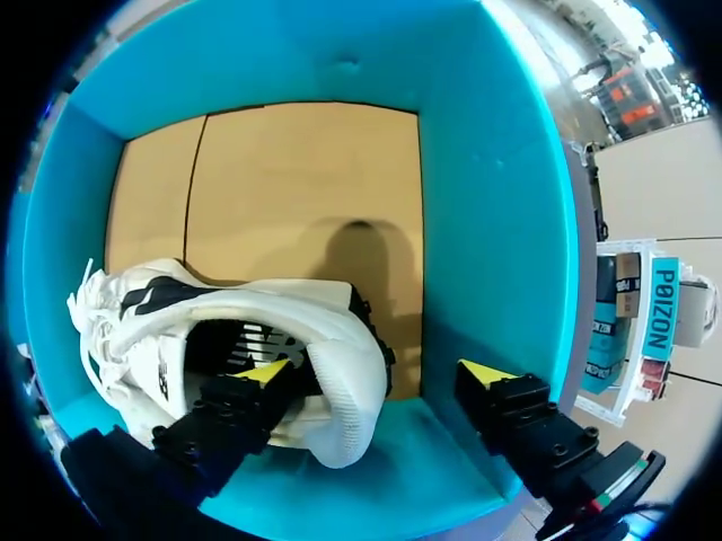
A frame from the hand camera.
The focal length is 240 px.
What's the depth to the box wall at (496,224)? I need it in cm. 10.3cm.
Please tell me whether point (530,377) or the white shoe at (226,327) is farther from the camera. The white shoe at (226,327).
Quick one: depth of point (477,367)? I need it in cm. 9.5cm.
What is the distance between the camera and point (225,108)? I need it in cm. 15.0cm.
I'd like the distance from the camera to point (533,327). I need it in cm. 7.9cm.
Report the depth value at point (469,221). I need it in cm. 12.8cm.
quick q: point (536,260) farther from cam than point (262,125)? Nope.
